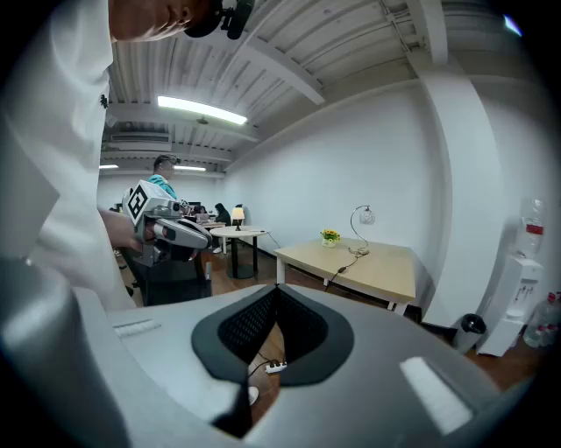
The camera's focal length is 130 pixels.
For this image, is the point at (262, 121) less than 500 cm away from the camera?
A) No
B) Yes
B

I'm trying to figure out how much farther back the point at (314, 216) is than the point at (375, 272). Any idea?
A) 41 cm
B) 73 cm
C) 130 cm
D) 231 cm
C

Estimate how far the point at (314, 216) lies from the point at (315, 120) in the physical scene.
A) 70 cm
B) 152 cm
B

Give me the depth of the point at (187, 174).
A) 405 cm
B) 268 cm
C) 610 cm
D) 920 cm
A

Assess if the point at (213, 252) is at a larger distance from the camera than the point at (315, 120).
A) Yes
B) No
A

